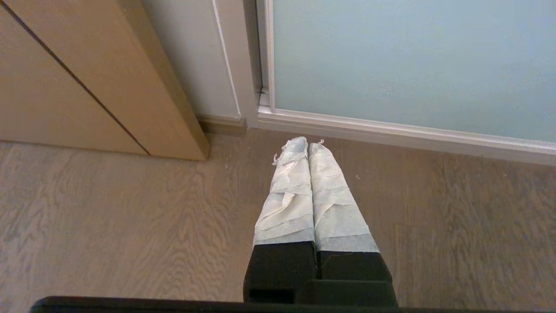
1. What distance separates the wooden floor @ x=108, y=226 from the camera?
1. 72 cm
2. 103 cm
1.
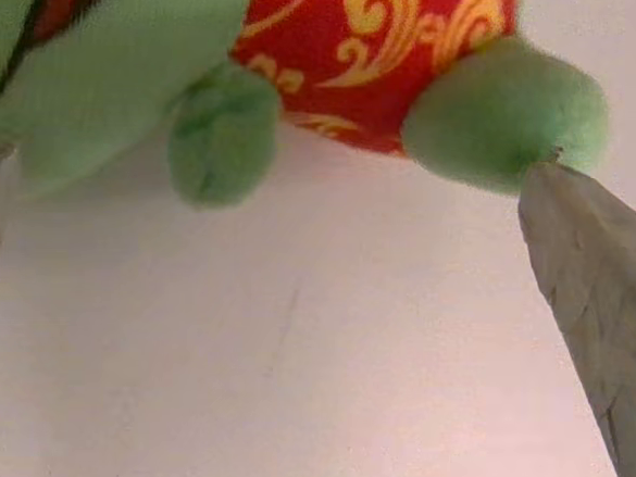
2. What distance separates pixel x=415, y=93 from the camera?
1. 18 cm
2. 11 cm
1.
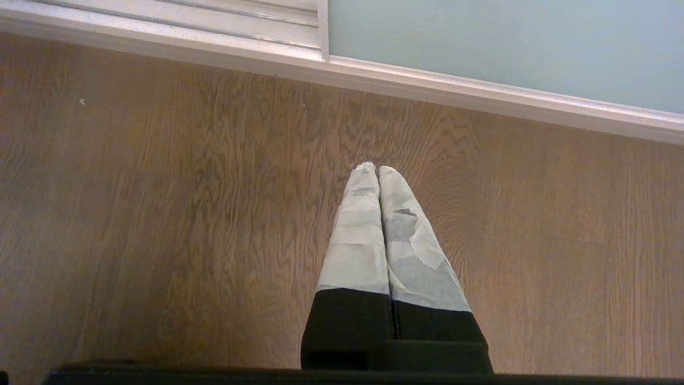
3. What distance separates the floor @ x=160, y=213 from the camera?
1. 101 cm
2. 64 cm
2.
